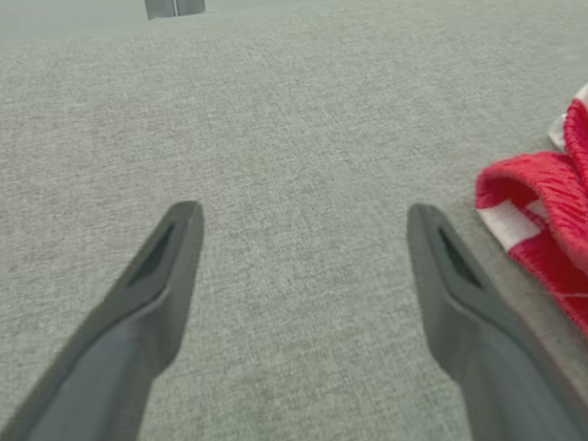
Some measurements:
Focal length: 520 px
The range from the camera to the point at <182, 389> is 0.142 m.
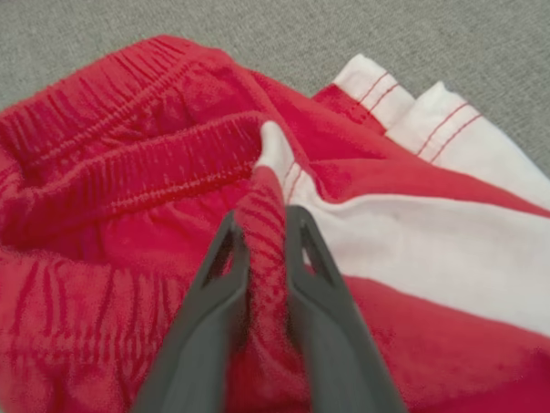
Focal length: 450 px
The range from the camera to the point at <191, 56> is 0.126 m.
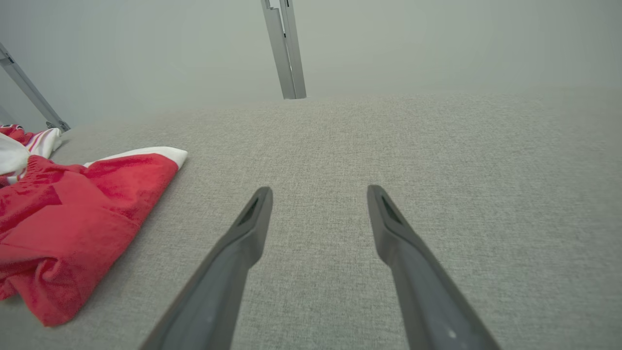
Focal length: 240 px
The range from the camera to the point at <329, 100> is 0.372 m.
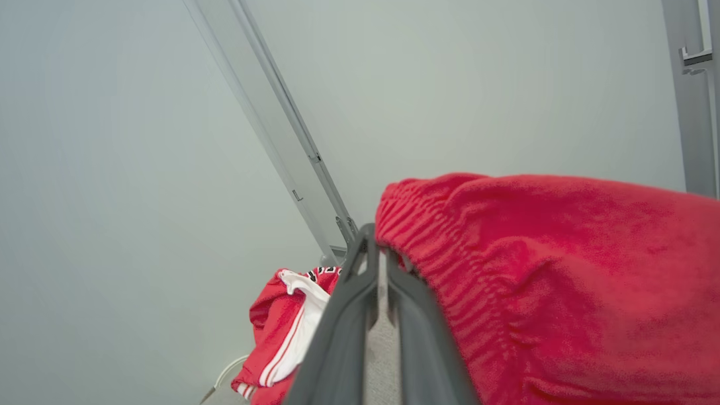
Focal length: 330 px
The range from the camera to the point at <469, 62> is 0.605 m.
